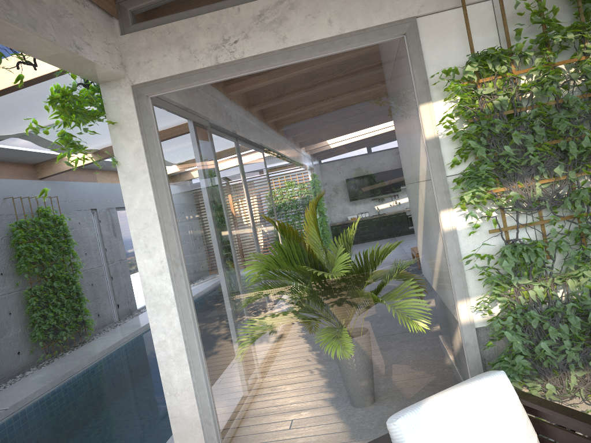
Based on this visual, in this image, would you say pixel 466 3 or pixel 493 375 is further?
pixel 466 3

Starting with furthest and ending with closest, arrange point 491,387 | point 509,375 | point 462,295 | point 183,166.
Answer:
point 183,166 → point 462,295 → point 509,375 → point 491,387

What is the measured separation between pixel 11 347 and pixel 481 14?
7820mm

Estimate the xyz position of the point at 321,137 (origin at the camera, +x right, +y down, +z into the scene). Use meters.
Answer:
(0.16, -0.52, 3.20)

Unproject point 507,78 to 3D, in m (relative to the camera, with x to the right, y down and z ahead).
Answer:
(1.18, -0.80, 2.86)

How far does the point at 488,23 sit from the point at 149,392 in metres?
5.11

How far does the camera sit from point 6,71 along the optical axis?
4.77 metres

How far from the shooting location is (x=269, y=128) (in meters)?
3.24

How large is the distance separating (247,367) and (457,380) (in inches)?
52.2

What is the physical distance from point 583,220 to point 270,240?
1817 millimetres

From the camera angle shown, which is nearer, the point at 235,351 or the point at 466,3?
the point at 466,3

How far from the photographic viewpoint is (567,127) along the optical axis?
2987 mm

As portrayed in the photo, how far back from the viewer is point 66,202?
9882 mm

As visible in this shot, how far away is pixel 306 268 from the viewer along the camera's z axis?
326 centimetres

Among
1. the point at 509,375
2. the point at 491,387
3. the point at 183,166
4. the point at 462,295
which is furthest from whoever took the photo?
the point at 183,166

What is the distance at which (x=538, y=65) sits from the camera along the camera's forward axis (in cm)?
284

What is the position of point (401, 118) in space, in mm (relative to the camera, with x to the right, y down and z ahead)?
(650, -629, 3126)

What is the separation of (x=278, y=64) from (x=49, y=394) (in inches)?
223

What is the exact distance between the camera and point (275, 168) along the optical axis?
3246 mm

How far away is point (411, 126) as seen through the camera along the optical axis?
312cm

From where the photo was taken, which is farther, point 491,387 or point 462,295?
point 462,295

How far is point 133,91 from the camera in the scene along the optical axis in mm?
3297

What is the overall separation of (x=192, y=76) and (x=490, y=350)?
2.54 meters
